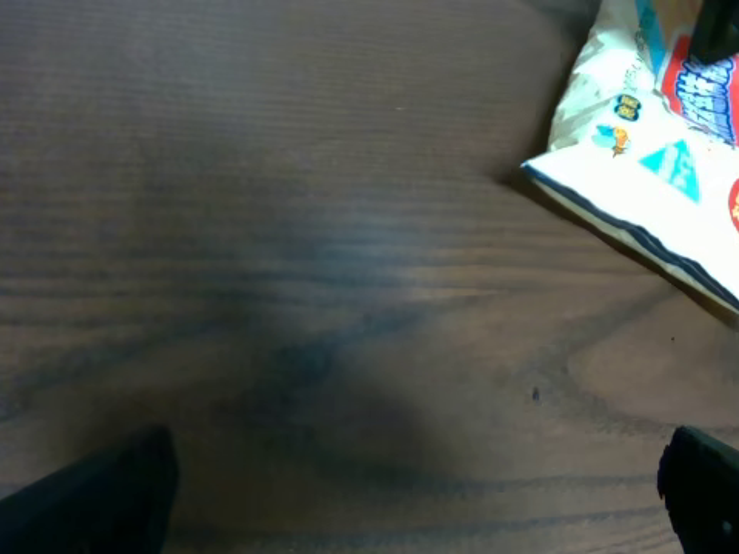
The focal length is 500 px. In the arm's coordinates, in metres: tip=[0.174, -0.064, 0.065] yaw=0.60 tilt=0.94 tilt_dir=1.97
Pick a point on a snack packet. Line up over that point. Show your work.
Snack packet: pixel (687, 202)
Where the gripper would land: (347, 482)
Offset right in the picture ≈ 0.133 m
Offset up in the picture ≈ 0.113 m
Picture right, in the arm's axes = (cos(yaw), sin(yaw)) = (cos(0.60), sin(0.60)) = (0.825, 0.565)
Picture up, in the arm's axes = (-sin(yaw), cos(yaw)) = (-0.565, 0.825)
Move = offset right × picture right + offset up × picture up = 0.133 × (0.825, 0.565) + 0.113 × (-0.565, 0.825) = (0.046, 0.168) m
Target = tip + move = (0.174, -0.064) + (0.046, 0.168) = (0.220, 0.104) m
Distance to move = √(0.046² + 0.168²) = 0.174 m
Lined up to begin with (within 0.02 m)? 0.174 ≥ 0.02, so no
